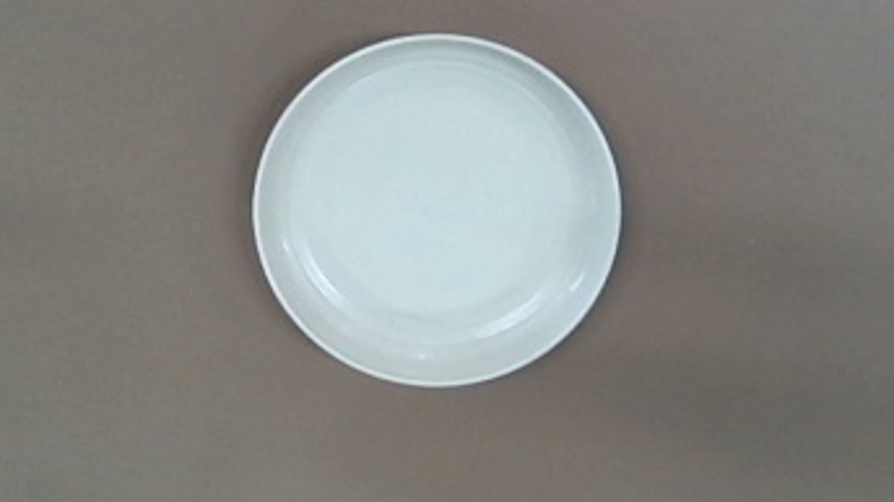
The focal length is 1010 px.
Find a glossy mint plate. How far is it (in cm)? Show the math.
Location: (435, 185)
Endpoints: (311, 83), (564, 337)
Apparent size = sqrt((564 - 311)**2 + (337 - 83)**2) = 359 px
Real size ~ 20.0 cm
Depth = focal length * real size / apparent size = 1010 * 20.0 / 359 = 56.3 cm
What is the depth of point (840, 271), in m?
0.576
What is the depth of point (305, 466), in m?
0.607
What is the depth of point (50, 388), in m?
0.594
